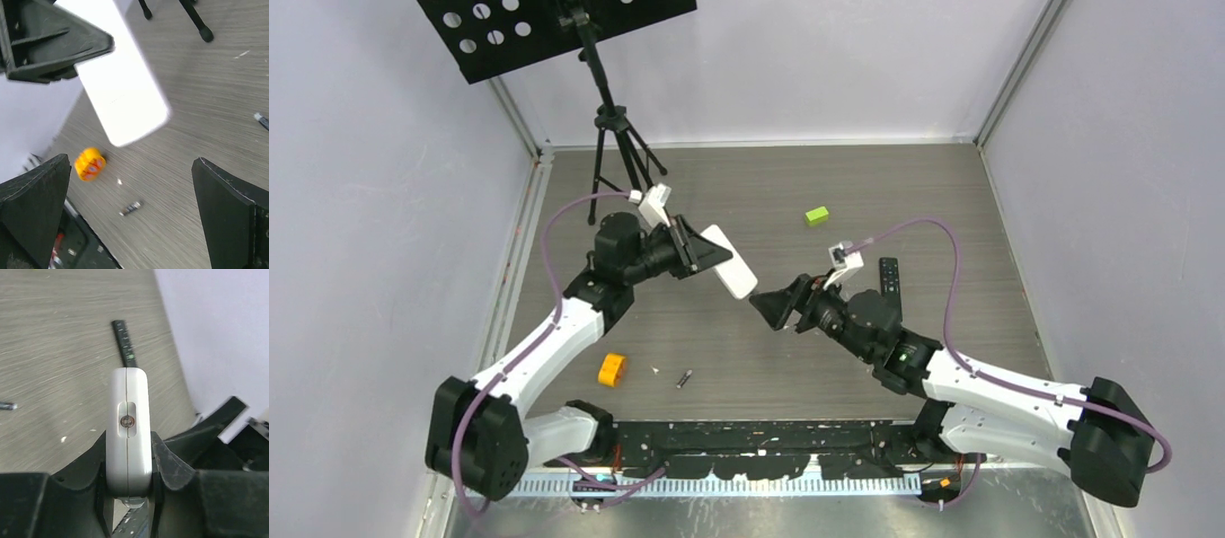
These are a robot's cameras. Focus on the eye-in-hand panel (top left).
1. How broad is the orange block at (89, 163)?
a) 5.3 centimeters
b) 3.6 centimeters
c) 7.9 centimeters
a
